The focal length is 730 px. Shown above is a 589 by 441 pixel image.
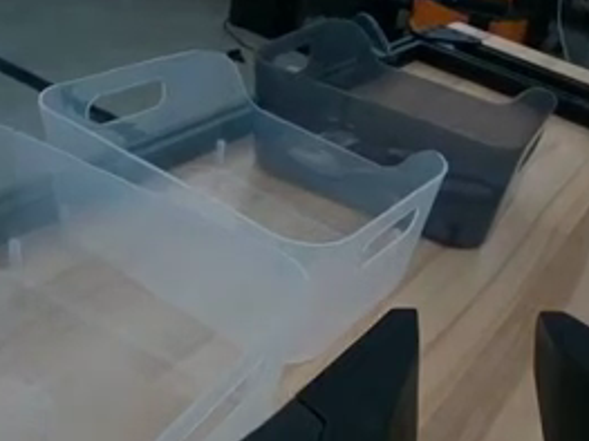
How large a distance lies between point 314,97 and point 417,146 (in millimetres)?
77

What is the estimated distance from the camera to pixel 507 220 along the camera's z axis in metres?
0.517

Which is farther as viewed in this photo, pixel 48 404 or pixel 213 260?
pixel 213 260

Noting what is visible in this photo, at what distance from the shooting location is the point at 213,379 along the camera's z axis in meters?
0.354

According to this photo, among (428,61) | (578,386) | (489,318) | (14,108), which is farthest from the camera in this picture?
(14,108)

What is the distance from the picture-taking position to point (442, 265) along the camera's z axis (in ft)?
1.502

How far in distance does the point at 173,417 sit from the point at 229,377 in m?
0.032

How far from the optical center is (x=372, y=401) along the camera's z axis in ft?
0.242

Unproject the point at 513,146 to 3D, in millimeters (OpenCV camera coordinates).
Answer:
(147, -50, 470)

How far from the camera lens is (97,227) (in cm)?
40.7

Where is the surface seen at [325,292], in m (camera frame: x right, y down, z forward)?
(0.016, 0.035, 0.358)

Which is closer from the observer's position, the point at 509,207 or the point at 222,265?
the point at 222,265

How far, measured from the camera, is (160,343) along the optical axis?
368 millimetres

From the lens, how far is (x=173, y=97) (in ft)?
1.580

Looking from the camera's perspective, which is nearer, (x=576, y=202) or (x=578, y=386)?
(x=578, y=386)

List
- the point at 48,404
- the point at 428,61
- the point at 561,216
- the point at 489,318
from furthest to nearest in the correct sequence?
the point at 428,61, the point at 561,216, the point at 489,318, the point at 48,404

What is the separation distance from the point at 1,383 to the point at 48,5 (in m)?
3.065

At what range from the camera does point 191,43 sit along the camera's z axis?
3.031 metres

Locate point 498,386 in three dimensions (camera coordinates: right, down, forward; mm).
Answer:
(107, 87, 369)

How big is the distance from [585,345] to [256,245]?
256mm

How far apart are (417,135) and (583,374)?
38.0cm

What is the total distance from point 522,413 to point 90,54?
8.751ft

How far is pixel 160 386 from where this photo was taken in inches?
13.60
